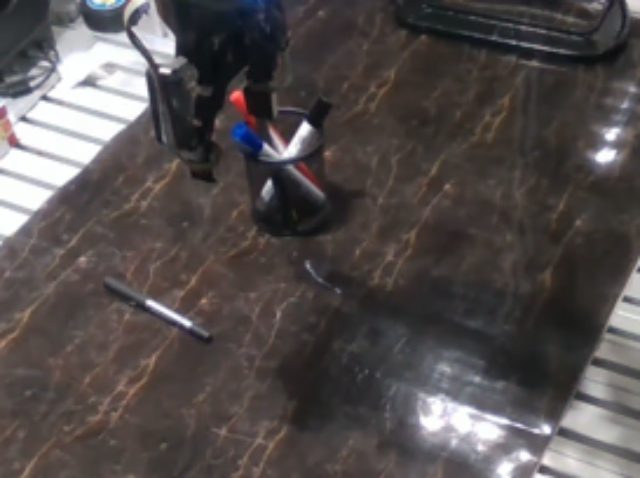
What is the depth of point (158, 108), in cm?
74.4
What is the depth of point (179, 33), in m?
0.733
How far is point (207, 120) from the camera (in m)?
0.772
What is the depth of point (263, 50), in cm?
80.2
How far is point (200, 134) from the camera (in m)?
0.770
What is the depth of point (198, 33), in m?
0.728
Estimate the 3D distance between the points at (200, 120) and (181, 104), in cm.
3.2
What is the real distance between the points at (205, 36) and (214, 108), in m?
0.052
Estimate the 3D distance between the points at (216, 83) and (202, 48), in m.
0.028
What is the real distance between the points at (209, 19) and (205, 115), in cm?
7.2
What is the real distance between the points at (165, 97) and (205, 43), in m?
0.047
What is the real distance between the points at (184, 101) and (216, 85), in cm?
3.4
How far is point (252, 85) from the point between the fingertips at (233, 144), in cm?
5.0
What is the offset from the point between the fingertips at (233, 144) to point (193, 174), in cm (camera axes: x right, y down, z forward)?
-2.4, 3.1, -3.9
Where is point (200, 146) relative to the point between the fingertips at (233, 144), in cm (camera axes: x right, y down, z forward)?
-1.7, 1.3, -5.5
